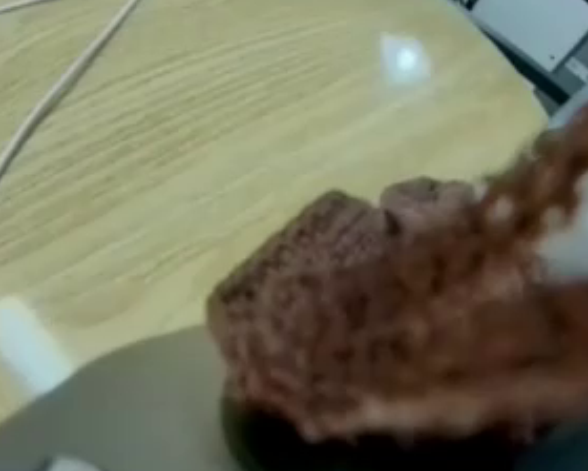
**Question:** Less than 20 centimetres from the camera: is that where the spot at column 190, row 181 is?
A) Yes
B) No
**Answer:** A

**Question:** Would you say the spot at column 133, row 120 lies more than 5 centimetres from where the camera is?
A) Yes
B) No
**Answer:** A

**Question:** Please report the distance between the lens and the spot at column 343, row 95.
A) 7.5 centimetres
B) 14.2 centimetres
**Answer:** B

